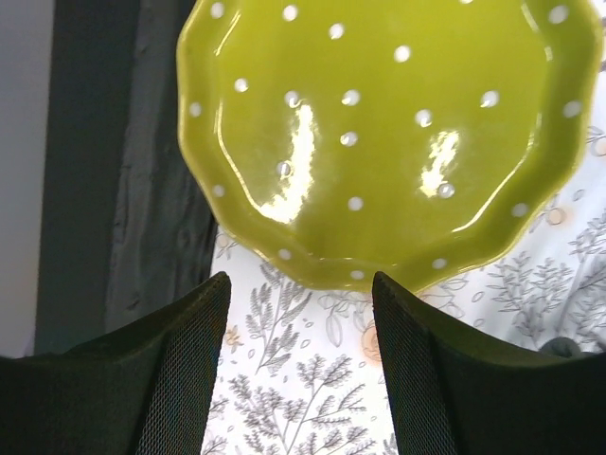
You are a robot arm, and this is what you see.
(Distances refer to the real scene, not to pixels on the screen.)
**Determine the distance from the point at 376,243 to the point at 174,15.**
About 16.9 cm, straight-line.

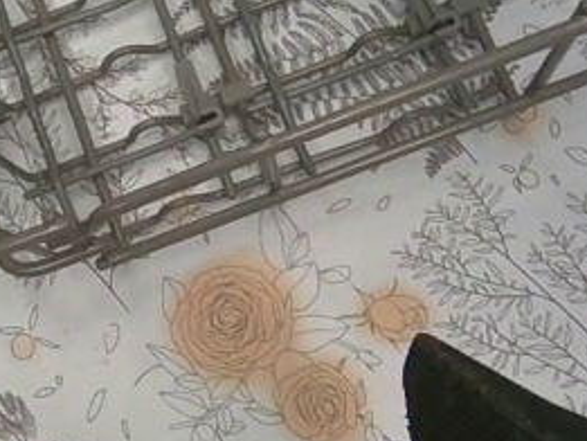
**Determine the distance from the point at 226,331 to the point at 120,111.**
About 9.0 cm, straight-line.

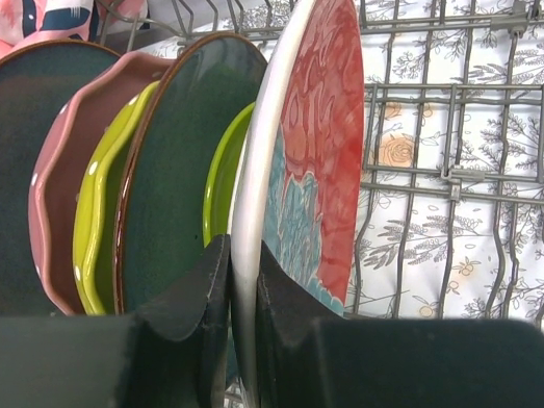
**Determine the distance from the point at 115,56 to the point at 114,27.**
About 14.0 cm, straight-line.

